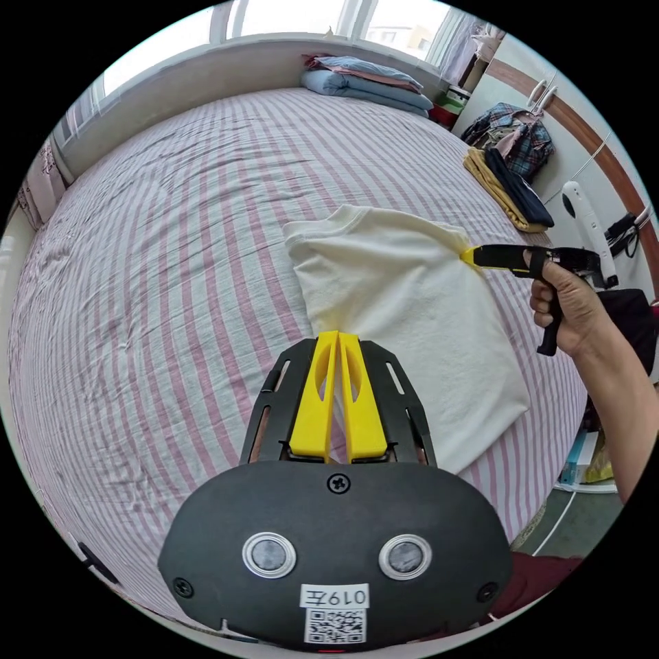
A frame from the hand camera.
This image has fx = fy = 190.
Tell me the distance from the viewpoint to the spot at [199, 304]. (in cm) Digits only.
17.0
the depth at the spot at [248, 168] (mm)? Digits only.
216
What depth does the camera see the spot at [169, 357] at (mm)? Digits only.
153
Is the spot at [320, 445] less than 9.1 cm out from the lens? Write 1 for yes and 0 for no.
1
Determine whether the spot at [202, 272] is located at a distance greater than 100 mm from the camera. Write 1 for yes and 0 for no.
1
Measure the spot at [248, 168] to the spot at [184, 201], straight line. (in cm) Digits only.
11.0
